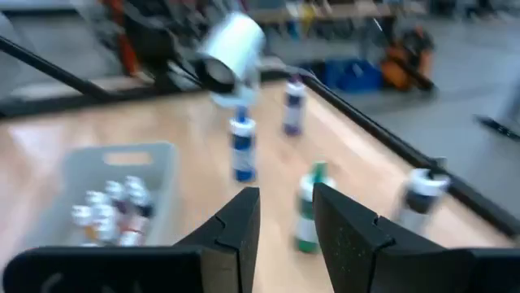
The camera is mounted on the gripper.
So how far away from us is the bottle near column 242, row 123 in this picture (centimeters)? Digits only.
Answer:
33.6
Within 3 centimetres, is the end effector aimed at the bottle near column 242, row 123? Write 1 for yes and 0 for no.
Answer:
0
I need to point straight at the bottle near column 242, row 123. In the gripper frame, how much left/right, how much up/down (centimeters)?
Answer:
3.5 to the left / 3.4 down
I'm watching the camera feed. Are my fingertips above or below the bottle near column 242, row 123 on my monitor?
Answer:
below
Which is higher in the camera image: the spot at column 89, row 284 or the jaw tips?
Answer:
the jaw tips
